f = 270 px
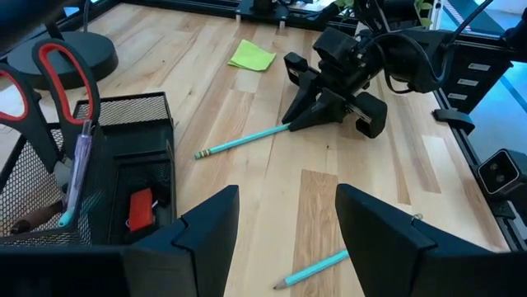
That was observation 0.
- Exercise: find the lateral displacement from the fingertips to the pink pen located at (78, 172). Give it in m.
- Left: 0.147m
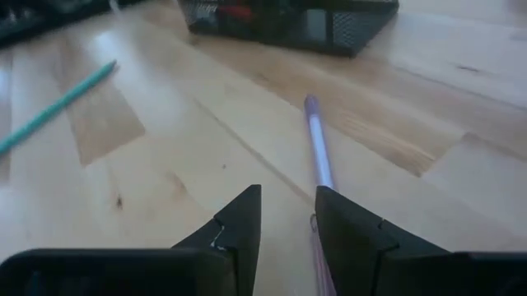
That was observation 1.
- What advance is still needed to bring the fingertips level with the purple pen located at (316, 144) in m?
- Approximately 0.043m
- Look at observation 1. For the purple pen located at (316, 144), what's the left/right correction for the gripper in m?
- Right: 0.018m
